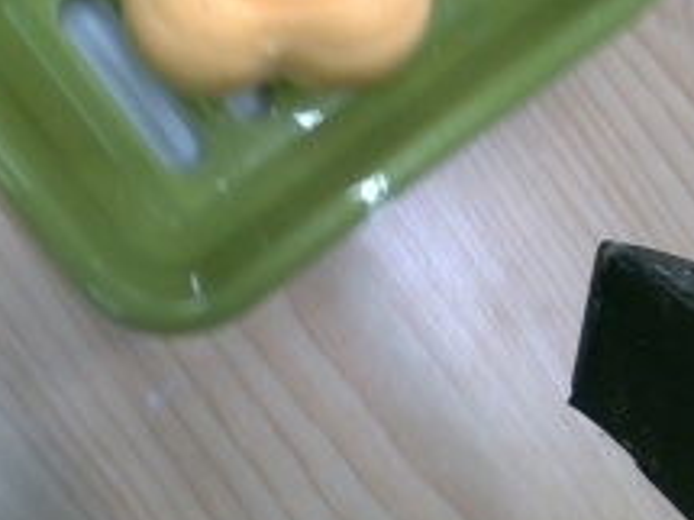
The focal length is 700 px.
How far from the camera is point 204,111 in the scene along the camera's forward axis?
0.462ft

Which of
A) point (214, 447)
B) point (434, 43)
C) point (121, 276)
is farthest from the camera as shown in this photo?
point (214, 447)

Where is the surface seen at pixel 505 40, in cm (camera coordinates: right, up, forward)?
(2.8, 4.0, 13.3)

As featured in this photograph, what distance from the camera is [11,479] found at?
14.8 centimetres

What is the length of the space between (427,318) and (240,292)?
68 millimetres

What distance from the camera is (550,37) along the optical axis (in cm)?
12.1

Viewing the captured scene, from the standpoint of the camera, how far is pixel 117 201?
13.5 cm

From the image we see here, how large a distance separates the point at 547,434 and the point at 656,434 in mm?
96

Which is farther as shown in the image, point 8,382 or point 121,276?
point 8,382

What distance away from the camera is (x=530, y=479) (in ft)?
0.575

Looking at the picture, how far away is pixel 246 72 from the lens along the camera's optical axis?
107 millimetres

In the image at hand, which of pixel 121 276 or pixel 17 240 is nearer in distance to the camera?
pixel 121 276

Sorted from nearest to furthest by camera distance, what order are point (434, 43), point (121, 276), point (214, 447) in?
point (121, 276), point (434, 43), point (214, 447)

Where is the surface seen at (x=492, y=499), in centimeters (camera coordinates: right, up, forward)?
(3.3, -5.7, 17.4)

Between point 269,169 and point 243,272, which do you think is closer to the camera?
point 243,272

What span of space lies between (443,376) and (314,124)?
0.066 m

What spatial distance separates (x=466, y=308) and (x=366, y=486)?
4.8 cm

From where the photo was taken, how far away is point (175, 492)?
0.517 ft

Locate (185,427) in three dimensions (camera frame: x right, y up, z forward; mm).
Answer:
(-37, -38, 156)

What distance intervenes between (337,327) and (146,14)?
8.4 centimetres

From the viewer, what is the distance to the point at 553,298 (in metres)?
0.173

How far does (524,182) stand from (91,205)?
0.098 meters

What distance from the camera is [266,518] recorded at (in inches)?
6.44
